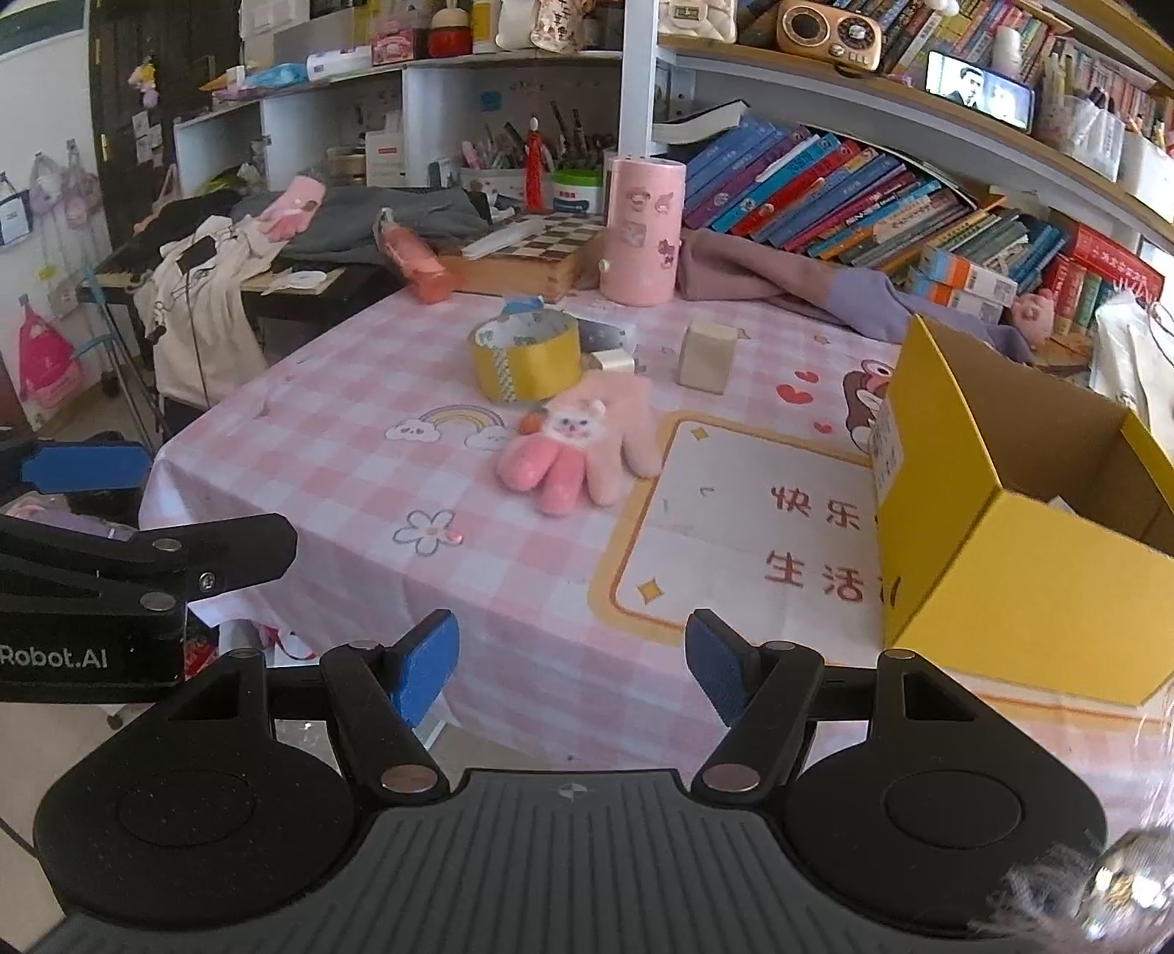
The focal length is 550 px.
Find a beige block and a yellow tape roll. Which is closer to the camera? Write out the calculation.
Beige block: pixel (705, 357), depth ≈ 42.1 cm
Yellow tape roll: pixel (525, 357), depth ≈ 37.5 cm
Comparison: 37.5 < 42.1
Answer: yellow tape roll
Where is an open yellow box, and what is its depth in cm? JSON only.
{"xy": [1026, 558], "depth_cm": 17.9}
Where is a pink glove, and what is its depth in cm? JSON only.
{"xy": [580, 452], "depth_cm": 34.9}
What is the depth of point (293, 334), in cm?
65.0
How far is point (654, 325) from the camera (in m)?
0.540
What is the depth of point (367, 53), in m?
0.710
